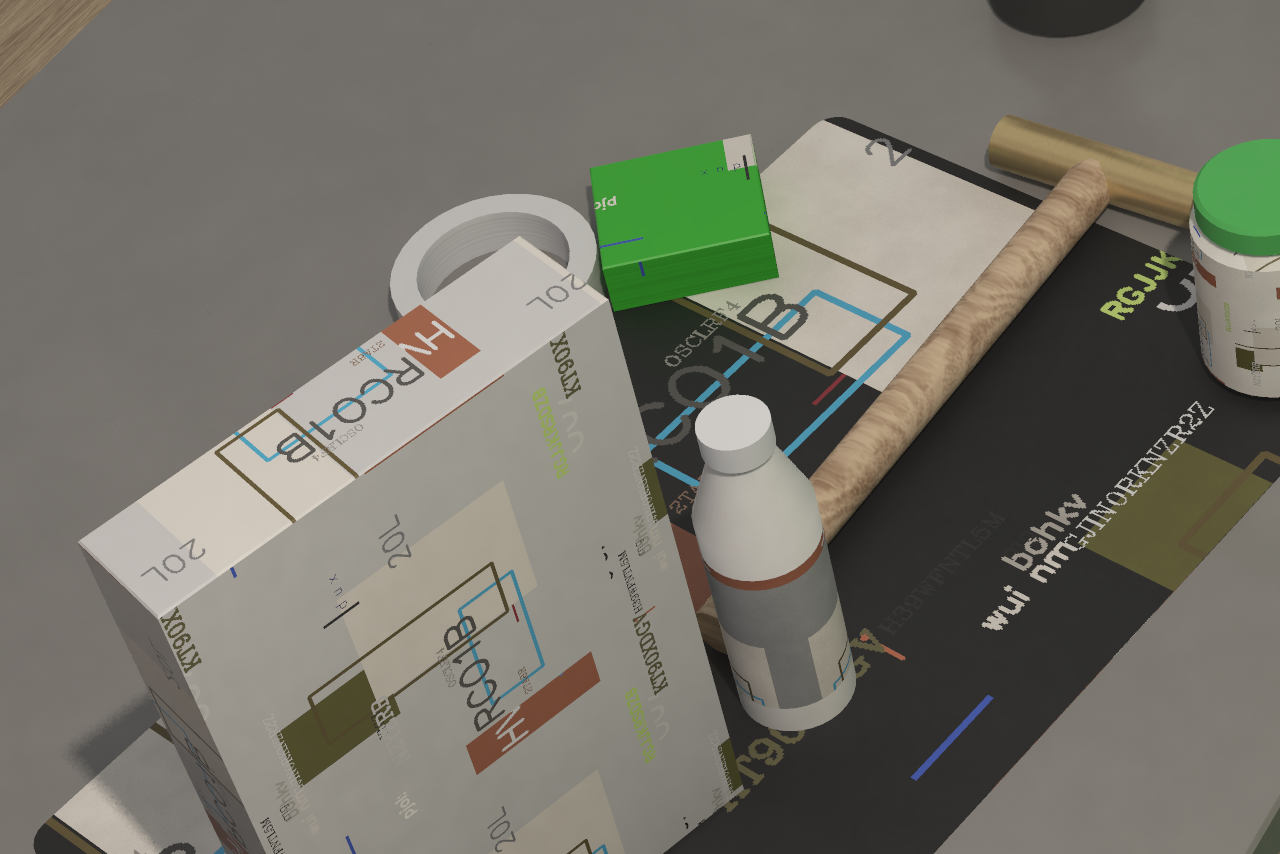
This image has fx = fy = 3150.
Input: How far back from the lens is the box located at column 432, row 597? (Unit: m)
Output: Maybe 1.12 m.
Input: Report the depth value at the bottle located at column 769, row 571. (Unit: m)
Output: Estimated at 1.25 m.
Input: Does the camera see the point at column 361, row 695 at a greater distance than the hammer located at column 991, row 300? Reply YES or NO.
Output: NO.
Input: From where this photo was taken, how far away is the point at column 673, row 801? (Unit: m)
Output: Close to 1.27 m.
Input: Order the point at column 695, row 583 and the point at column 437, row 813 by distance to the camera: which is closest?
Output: The point at column 437, row 813 is nearer the lens.
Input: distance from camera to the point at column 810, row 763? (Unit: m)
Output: Roughly 1.30 m from the viewpoint.
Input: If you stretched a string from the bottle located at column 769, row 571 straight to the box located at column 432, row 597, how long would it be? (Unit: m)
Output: I'd say 0.18 m.
